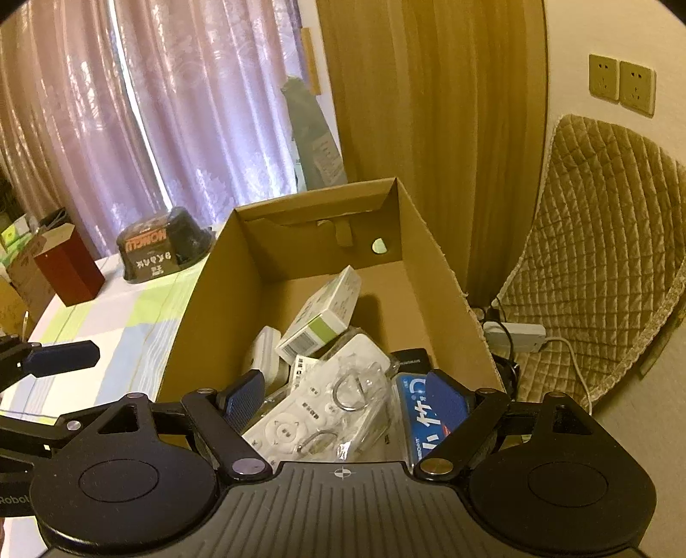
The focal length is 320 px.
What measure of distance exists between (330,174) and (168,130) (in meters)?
1.205

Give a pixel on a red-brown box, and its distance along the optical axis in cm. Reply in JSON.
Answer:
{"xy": [68, 268], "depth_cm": 46.3}

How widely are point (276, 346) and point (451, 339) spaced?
15.5cm

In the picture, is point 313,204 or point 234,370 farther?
point 313,204

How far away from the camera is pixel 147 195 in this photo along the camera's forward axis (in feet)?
4.374

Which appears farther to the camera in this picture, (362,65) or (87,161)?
(87,161)

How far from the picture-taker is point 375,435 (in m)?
0.186

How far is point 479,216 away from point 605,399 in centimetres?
54.9

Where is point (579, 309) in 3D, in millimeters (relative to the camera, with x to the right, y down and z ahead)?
(472, 24, 512)

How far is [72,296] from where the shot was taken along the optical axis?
504 mm

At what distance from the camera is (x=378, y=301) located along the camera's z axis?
401mm

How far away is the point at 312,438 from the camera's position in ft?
0.655

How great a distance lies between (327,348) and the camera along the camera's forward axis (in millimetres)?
284

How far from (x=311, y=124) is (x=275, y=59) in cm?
99.3

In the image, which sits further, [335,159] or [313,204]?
[335,159]

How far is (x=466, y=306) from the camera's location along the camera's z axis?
19.4cm

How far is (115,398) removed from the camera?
0.338 m

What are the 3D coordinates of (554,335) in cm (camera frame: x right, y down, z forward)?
(47.9, 8.4, 60.7)
